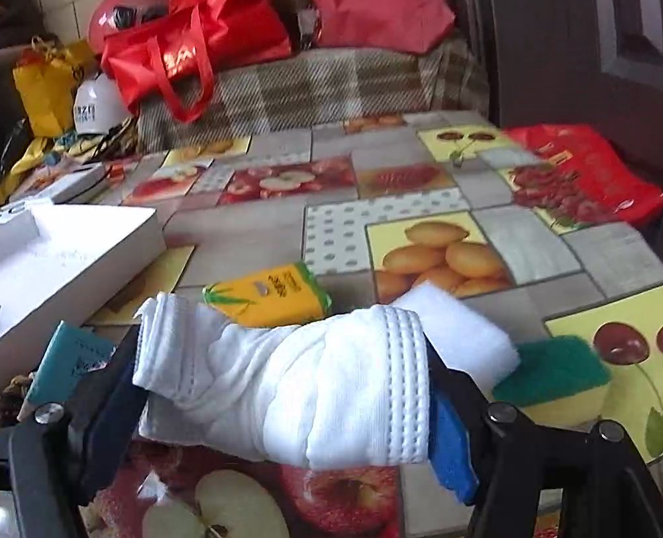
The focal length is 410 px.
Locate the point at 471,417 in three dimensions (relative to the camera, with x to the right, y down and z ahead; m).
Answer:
(0.030, 0.032, 0.079)

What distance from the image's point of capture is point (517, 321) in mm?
238

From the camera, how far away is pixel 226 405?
95 millimetres

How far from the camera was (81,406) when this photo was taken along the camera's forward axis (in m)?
0.071

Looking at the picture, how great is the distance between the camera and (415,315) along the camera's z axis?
4.12 inches

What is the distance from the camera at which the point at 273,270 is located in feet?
0.895

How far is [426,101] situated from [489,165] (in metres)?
0.325

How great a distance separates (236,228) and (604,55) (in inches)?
27.57

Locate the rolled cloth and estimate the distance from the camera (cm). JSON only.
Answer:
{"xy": [301, 392], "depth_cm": 9.4}

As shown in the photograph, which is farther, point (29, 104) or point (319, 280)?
point (29, 104)

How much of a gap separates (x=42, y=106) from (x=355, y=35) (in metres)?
0.807

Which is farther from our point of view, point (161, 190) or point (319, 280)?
point (161, 190)

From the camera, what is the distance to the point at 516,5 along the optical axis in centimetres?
60.8

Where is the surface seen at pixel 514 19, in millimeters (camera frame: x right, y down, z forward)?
(373, -461, 623)

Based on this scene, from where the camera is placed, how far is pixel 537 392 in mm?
157

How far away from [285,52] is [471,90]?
379mm

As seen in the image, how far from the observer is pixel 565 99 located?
699mm

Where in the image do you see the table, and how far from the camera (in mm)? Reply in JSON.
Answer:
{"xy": [479, 233], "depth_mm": 328}
